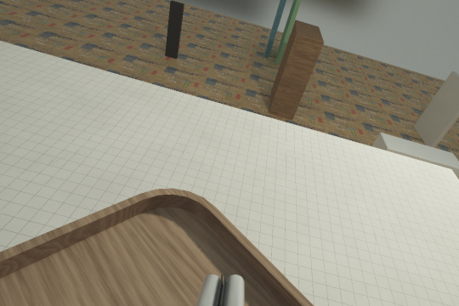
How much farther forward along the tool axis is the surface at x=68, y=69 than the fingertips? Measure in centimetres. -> 20.1 cm.
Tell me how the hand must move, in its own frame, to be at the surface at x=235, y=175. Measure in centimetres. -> 0.2 cm right, 5.3 cm up and 12.6 cm forward.
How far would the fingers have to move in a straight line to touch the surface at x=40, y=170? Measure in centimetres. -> 17.4 cm.
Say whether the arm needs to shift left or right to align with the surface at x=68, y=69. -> Left.
